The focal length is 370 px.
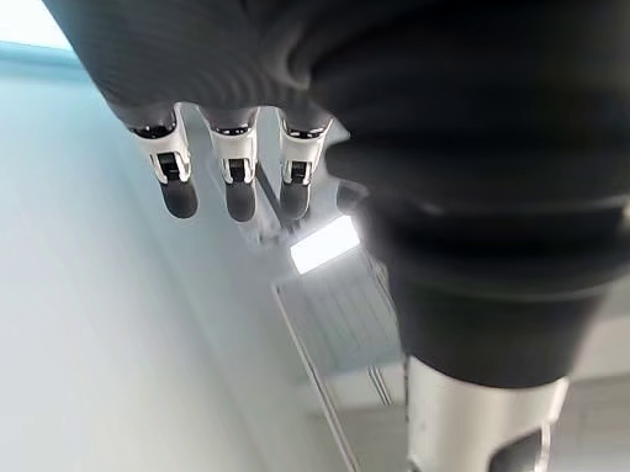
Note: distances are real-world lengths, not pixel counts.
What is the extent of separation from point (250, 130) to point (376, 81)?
120mm

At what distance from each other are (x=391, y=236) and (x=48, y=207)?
5.057 ft

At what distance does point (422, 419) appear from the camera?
3.00 inches

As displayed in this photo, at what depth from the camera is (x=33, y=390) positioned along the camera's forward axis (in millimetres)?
1076

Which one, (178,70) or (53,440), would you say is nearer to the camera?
(178,70)

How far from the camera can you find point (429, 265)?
62 millimetres

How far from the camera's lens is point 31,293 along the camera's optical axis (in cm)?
116.1

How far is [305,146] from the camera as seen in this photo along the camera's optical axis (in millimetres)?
165

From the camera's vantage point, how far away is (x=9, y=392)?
3.405 ft

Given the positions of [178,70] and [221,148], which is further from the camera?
[221,148]

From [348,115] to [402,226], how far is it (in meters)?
0.02

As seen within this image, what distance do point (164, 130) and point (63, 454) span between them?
4.389 feet

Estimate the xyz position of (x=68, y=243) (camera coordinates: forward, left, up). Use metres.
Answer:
(1.285, 0.861, -0.026)

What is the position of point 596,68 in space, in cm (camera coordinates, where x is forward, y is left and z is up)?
(5.2, -3.8, 2.3)

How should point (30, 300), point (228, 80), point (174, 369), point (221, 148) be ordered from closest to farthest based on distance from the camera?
point (228, 80)
point (221, 148)
point (30, 300)
point (174, 369)

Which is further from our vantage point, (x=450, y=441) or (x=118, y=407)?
(x=118, y=407)

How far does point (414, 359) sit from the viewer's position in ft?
0.26

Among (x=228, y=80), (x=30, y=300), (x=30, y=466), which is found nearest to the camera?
(x=228, y=80)

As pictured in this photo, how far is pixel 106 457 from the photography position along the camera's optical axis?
1.13m

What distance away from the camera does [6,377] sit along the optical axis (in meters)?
1.05

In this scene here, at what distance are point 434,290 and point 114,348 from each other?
4.723 ft

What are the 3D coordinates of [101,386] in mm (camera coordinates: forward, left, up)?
(1191, 698, -491)

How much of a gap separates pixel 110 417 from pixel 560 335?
143.3 centimetres
